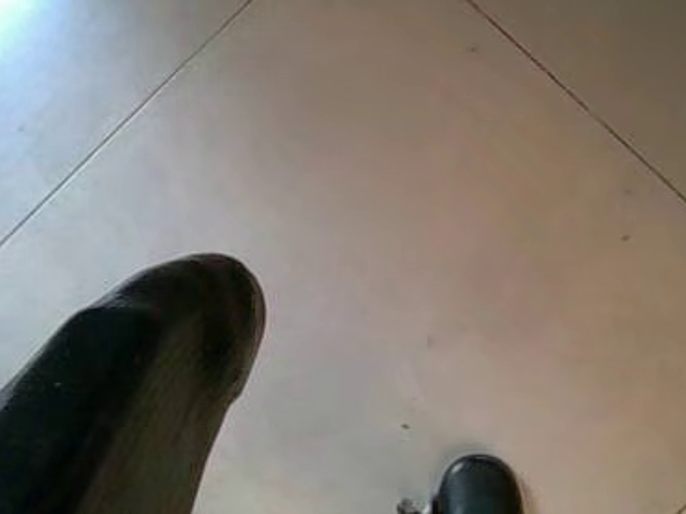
distance from the tiled floor at column 444, row 110 to the spot at column 649, row 298 is roughly 9.6 inches
The z-distance from the camera to the tiled floor at column 444, row 110 is 25.9 inches.
The picture puts the spot at column 461, row 43 at a depth of 26.0 inches.
The spot at column 276, row 463 lies at roughly 26.2 inches from the camera.
The depth at the spot at column 267, row 183 is 27.1 inches.
Of the spot at column 649, row 298 and the spot at column 56, row 84, the one farther from the camera is the spot at column 56, row 84.
